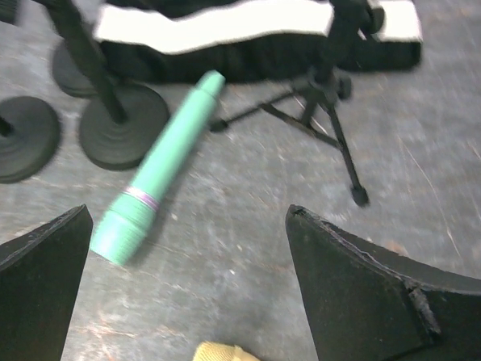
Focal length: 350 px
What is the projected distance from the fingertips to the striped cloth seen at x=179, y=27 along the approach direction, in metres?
0.322 m.
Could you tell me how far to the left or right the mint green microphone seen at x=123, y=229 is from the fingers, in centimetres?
Left 6.0 cm.
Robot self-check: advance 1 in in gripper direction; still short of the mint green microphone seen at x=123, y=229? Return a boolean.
True
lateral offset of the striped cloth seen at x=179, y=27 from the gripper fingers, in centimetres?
Left 1.3 cm.
